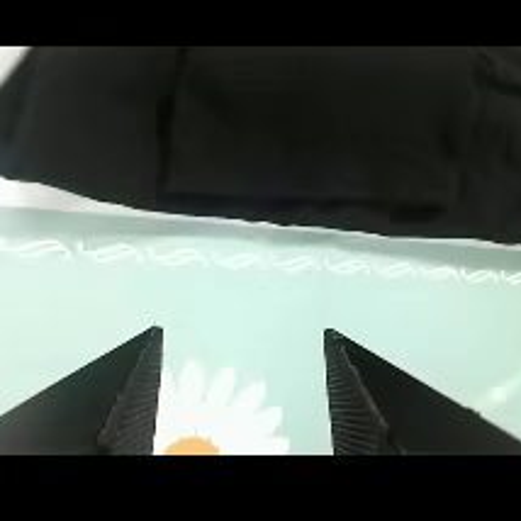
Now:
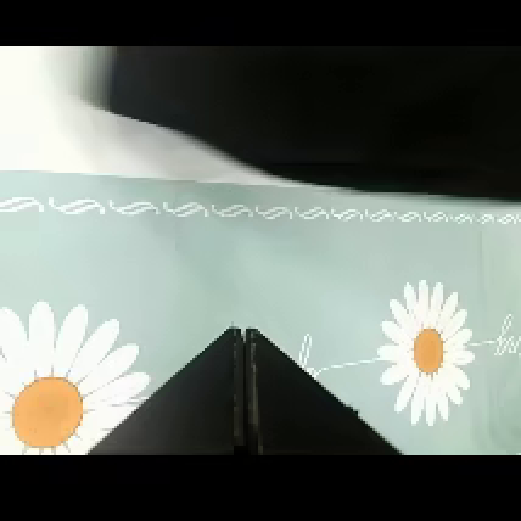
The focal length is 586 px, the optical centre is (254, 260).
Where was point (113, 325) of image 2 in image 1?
[262, 385]
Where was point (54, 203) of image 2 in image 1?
[219, 256]
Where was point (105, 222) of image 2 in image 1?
[267, 278]
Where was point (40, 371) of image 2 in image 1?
[187, 428]
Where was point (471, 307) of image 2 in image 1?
out of view
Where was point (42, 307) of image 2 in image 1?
[196, 364]
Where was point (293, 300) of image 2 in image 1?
[447, 370]
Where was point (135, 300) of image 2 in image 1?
[286, 361]
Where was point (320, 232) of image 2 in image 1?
[486, 297]
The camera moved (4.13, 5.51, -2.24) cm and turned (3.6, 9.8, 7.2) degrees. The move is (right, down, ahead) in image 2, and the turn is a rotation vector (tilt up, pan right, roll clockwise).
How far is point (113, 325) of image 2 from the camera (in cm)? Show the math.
In image 1: (262, 385)
Lens distortion: small
Corrected for the turn = (262, 385) rotated by (-3.6, -9.8, -7.2) degrees = (179, 430)
Shift in y = 430 − 325 = 105 px
Pixels from centre = 430 − 260 = 170 px
Depth = (focal length × move down − pixels from centre × move ahead) ÷ shift = (586 × 5.51 − 170 × (-2.24)) ÷ 105 = (3228.86 − (-380.8)) ÷ 105 = 3609.66 ÷ 105 = 34.4 cm
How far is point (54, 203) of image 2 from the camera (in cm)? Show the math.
In image 1: (219, 256)
Lens distortion: small
Corrected for the turn = (219, 256) rotated by (-3.6, -9.8, -7.2) degrees = (119, 304)
Shift in y = 304 − 203 = 101 px
Pixels from centre = 304 − 260 = 44 px
Depth = (focal length × move down − pixels from centre × move ahead) ÷ shift = (586 × 5.51 − 44 × (-2.24)) ÷ 101 = (3228.86 − (-98.56)) ÷ 101 = 3327.42 ÷ 101 = 32.9 cm
